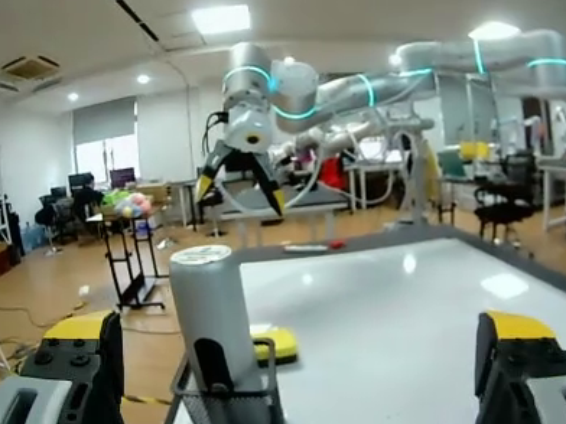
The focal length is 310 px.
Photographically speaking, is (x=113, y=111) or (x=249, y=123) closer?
(x=249, y=123)

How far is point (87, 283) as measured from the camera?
2617mm

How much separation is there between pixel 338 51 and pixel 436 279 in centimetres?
443.0

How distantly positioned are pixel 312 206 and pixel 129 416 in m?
1.45

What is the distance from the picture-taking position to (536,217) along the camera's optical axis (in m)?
3.00

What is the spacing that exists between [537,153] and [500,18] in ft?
8.48

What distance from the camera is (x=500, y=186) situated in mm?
1897

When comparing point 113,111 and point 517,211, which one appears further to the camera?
point 113,111

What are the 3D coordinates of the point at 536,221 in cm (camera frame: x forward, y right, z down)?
(286.2, 314.5, 20.2)

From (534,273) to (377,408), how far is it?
450 mm

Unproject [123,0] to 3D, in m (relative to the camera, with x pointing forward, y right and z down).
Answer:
(2.002, -1.504, -1.862)

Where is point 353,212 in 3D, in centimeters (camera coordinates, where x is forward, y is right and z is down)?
(450.5, 104.6, 1.9)

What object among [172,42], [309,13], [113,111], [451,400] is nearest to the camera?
[451,400]

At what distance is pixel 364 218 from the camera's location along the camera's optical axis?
4.01 metres

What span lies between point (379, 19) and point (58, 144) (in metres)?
5.66

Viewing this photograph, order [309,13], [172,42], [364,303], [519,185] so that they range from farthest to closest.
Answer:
1. [172,42]
2. [309,13]
3. [519,185]
4. [364,303]

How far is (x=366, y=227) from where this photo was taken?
3555mm

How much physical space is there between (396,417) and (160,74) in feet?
15.99

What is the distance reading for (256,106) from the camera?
1.773 feet

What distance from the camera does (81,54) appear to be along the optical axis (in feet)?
9.29

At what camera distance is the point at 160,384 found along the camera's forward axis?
130.6cm

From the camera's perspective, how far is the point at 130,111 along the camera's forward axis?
458.9 cm

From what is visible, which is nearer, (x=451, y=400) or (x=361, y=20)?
(x=451, y=400)
